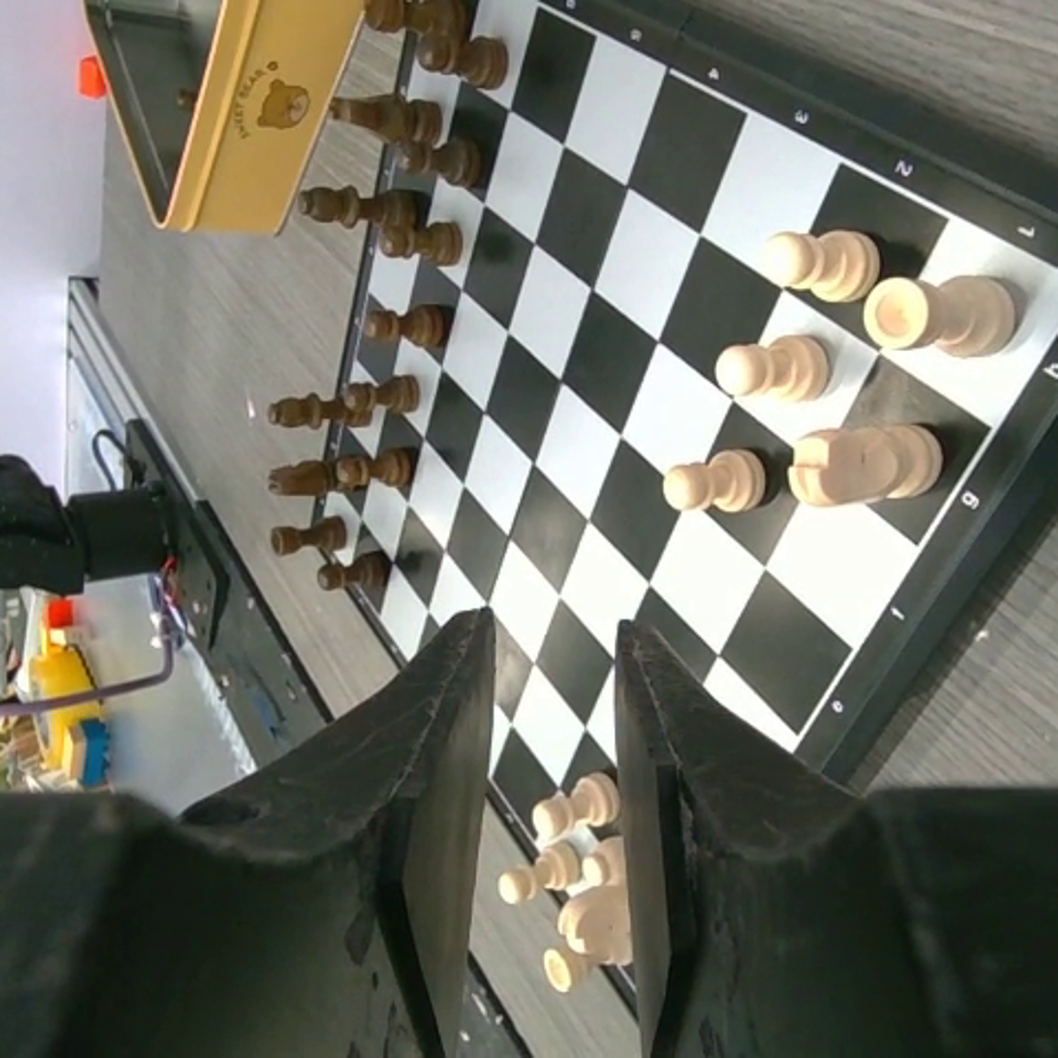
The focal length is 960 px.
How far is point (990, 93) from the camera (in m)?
0.20
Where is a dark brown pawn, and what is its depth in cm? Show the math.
Location: (474, 56)
Edge pixels: (419, 61), (507, 64)
Span in pixels = sqrt((507 - 419)^2 + (64 - 61)^2) = 88 px
True span ≈ 2.9 cm
Distance = focal length * true span / span in pixels = 960 * 2.9 / 88 = 31.6 cm
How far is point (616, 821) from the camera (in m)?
0.31
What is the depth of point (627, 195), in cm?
27.2
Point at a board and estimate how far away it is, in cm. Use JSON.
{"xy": [675, 142], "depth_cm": 25.6}
